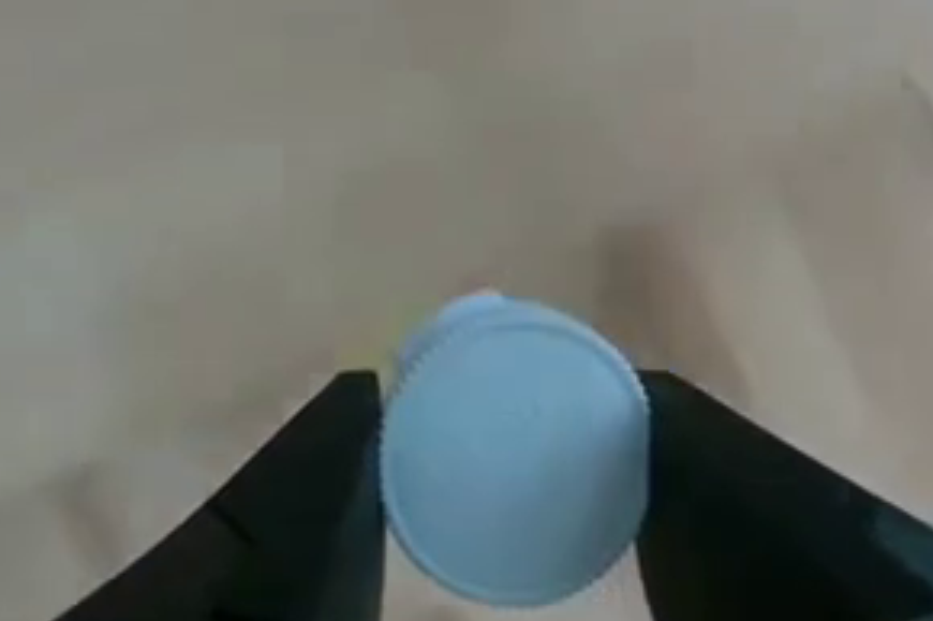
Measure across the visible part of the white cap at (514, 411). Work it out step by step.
Actual size: about 2.8 cm
Edges: (514, 300), (514, 603)
Size in pixels = 603 - 300 = 303 px
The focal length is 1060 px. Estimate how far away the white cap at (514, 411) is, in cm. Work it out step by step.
Distance from the camera = focal length * actual size / size in pixels = 1060 * 2.8 / 303 = 9.8 cm
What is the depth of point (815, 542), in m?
0.070
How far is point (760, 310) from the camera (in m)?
0.308
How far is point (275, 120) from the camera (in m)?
0.250
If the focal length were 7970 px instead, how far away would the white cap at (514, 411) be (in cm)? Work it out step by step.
Distance from the camera = focal length * actual size / size in pixels = 7970 * 2.8 / 303 = 73.7 cm
